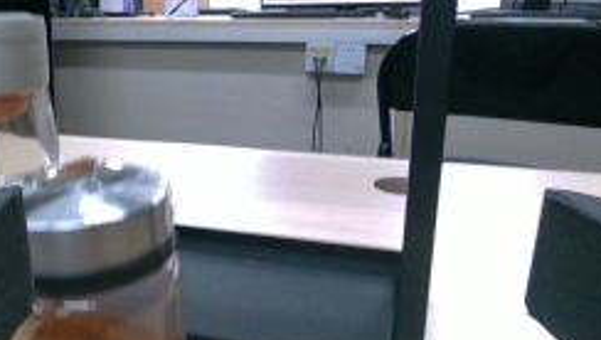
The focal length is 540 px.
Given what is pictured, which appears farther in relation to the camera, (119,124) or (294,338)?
(119,124)

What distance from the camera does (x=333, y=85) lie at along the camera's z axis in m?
1.733

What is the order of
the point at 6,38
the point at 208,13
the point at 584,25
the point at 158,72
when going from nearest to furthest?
the point at 6,38
the point at 584,25
the point at 158,72
the point at 208,13

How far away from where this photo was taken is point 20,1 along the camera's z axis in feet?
4.490

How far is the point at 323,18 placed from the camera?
1.727 meters

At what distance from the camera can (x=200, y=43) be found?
1.772m

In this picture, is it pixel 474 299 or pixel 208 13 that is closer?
pixel 474 299

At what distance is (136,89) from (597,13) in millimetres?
1447

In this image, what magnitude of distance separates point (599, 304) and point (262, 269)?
0.295 meters

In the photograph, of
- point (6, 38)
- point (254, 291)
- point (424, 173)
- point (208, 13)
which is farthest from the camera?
point (208, 13)

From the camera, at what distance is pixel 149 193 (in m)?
0.181

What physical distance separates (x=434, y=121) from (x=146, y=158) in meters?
0.496

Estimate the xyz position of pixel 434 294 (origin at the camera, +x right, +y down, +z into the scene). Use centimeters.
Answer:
(8.7, 8.3, 36.9)

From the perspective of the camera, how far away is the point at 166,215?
7.12 inches

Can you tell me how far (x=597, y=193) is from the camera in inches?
22.21

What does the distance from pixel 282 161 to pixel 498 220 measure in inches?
10.31

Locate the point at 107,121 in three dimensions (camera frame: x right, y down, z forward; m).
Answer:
(-0.718, -0.179, 1.919)

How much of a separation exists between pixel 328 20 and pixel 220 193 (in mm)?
1252

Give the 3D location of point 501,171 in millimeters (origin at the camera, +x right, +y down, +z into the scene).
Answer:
(222, 2, 635)

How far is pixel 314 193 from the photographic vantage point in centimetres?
55.4

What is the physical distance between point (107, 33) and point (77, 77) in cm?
21.7

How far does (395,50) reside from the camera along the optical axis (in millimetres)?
1075

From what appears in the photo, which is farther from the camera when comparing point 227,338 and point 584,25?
point 584,25
